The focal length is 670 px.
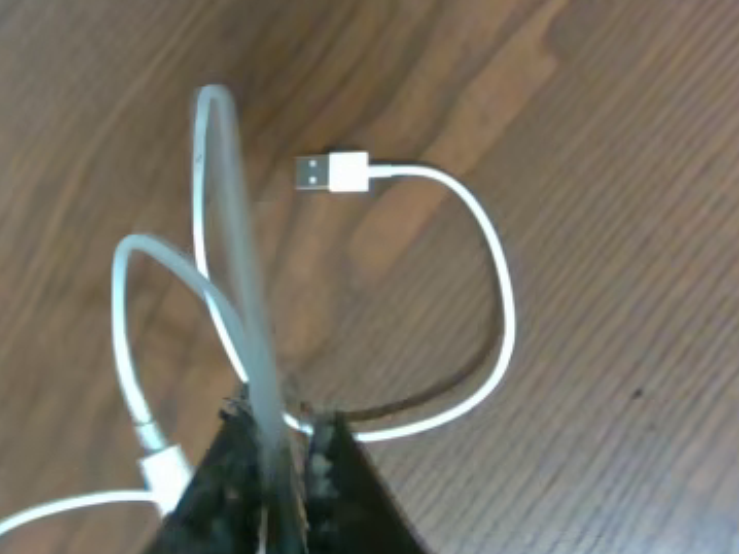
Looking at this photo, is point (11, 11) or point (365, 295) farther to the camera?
point (11, 11)

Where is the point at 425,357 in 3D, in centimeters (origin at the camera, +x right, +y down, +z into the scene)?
(1.8, 2.7, 23.1)

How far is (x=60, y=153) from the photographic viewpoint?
0.253 m

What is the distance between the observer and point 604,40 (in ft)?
0.755

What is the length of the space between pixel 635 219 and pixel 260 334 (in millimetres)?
129

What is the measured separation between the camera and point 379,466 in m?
0.231

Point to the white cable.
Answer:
(503,293)

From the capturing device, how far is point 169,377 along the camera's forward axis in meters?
0.241

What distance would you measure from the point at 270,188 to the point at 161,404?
0.293 ft

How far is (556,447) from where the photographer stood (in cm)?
22.5

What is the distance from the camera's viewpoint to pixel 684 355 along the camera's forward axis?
0.222 meters

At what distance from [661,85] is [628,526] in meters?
0.139

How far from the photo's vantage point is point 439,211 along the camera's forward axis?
0.233 m

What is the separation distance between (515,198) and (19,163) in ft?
0.635

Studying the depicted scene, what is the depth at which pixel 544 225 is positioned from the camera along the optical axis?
22.9 centimetres

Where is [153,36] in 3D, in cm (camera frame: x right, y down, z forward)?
(-8.5, -9.6, 25.1)

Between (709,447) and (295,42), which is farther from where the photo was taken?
(295,42)
